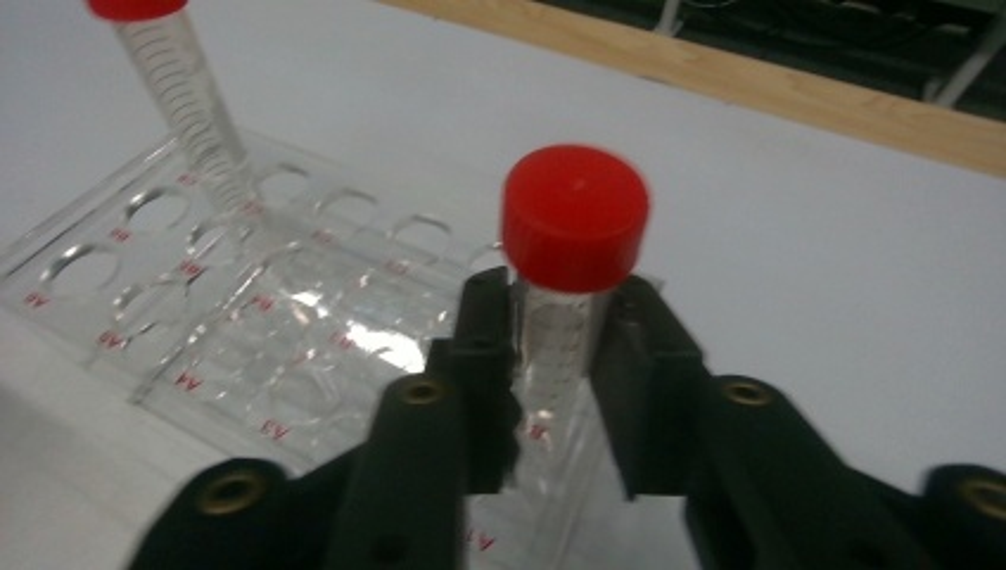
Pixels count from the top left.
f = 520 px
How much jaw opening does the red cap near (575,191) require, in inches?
0.6 inches
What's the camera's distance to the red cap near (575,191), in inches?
2.4 inches
